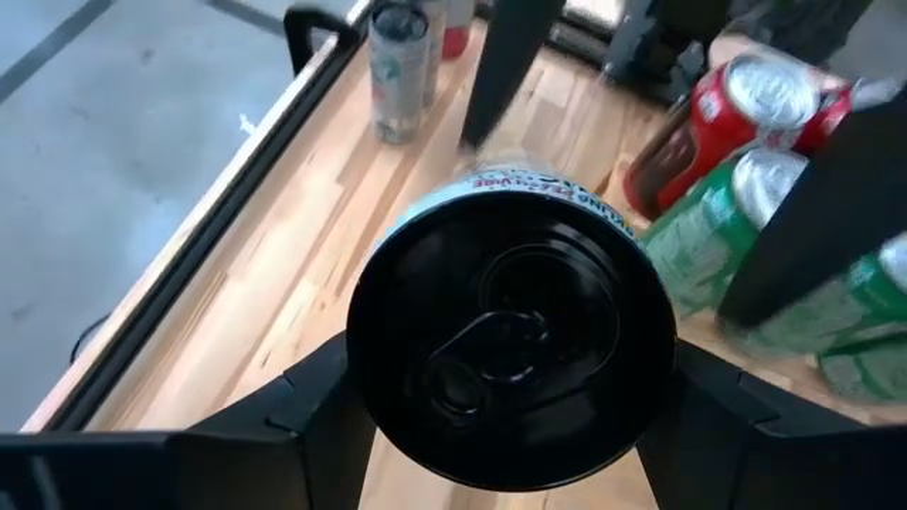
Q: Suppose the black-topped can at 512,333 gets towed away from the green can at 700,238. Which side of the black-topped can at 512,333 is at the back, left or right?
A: right
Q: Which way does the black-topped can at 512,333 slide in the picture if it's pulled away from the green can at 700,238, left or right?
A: left
